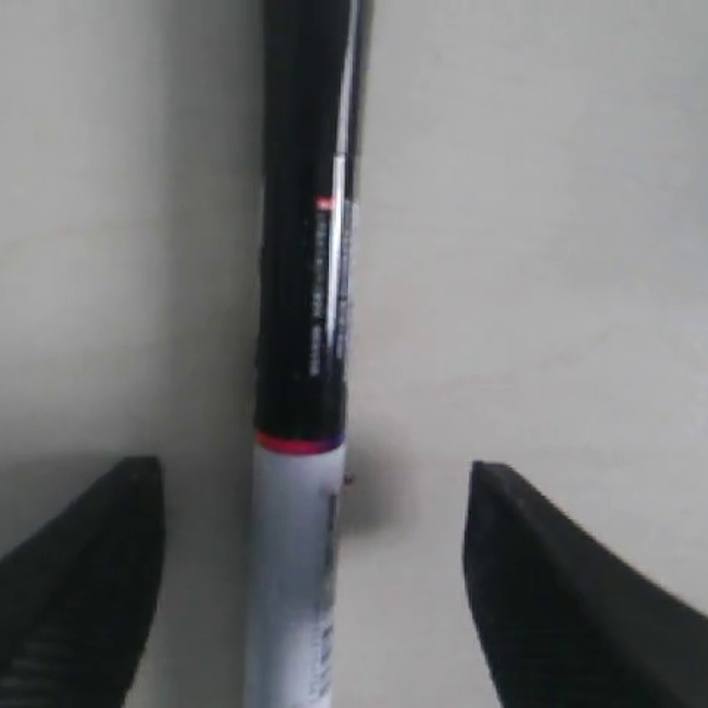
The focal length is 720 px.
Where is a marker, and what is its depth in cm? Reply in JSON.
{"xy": [304, 341], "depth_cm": 10.5}
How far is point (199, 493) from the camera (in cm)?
12.5
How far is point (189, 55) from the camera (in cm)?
10.7
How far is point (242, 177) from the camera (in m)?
0.112
